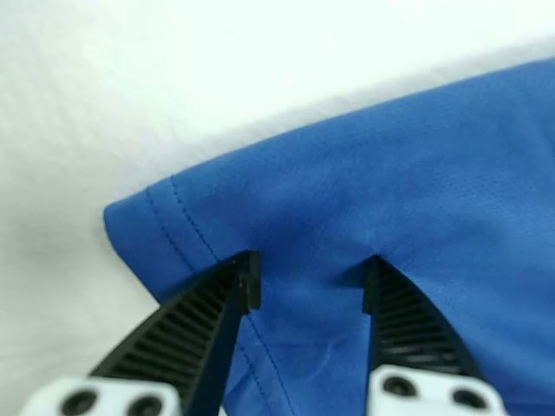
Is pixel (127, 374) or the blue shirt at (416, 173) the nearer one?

pixel (127, 374)

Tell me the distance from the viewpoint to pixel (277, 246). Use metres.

0.124

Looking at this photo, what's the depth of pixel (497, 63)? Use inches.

4.5

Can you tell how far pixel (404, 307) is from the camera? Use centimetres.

9.8

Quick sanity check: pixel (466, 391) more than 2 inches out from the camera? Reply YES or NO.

YES.

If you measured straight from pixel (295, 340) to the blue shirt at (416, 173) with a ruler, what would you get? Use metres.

0.072

